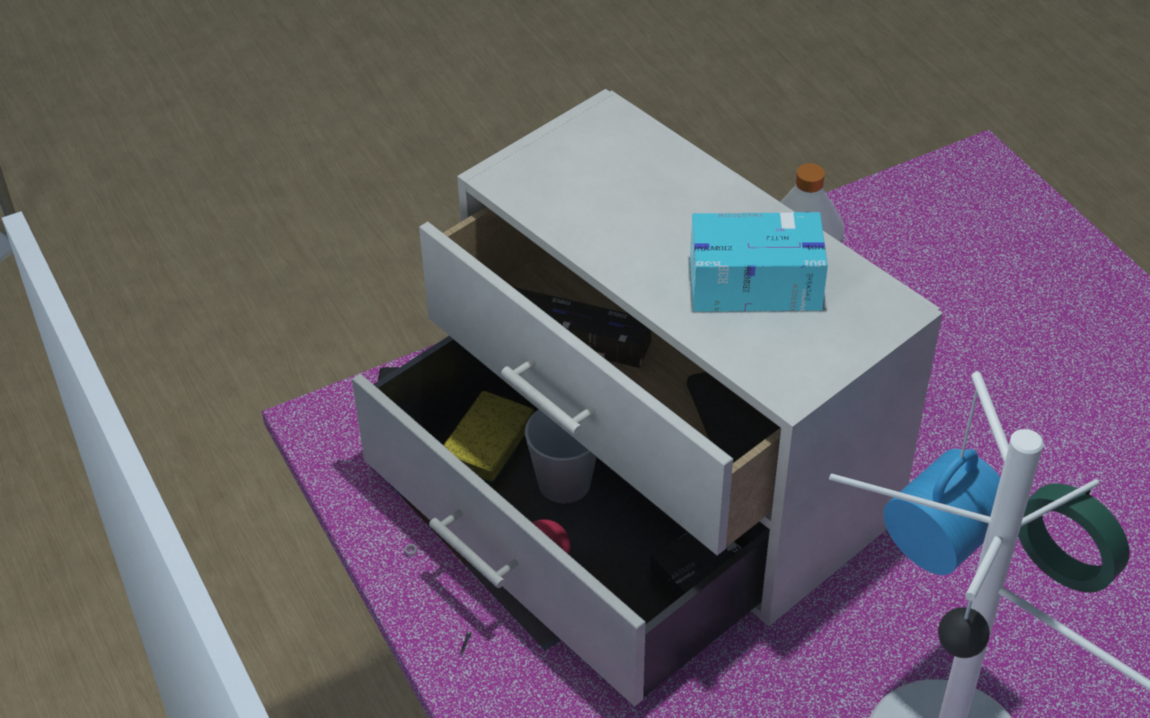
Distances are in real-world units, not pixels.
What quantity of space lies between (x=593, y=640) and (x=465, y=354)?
1.330ft

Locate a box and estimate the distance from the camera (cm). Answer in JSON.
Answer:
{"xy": [757, 261], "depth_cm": 172.0}

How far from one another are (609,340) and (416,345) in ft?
5.175

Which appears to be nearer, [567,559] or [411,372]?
[567,559]

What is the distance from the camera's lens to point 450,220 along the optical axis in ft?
12.099

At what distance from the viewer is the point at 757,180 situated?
376.1cm

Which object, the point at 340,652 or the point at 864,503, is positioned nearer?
the point at 864,503

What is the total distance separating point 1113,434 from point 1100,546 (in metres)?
0.569

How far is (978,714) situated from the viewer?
5.912 feet

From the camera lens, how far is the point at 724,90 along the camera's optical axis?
3972 millimetres

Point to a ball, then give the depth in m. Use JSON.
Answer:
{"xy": [963, 633], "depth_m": 1.482}

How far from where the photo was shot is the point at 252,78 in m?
4.020

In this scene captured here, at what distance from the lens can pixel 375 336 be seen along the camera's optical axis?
346.2 centimetres

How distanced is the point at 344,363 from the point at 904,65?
4.912 feet

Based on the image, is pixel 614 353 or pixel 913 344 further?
pixel 614 353

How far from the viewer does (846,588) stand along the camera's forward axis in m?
1.928

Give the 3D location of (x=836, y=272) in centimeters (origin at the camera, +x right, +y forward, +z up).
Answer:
(26.5, 179.9, 8.8)

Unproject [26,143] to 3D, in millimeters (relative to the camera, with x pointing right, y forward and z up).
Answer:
(-1194, 3873, 470)

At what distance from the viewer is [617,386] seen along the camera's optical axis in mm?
1725
